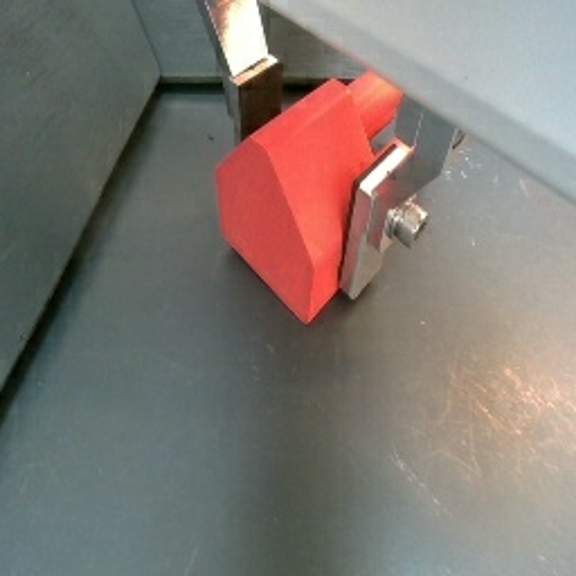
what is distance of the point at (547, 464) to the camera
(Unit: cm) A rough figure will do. 11 centimeters
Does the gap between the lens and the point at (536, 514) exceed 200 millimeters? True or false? false
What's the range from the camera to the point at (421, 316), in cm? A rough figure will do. 14 centimeters
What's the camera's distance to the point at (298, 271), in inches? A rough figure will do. 5 inches
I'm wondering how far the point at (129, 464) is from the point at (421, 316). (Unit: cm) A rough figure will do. 11 centimeters
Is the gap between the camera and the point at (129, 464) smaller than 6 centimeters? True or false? false
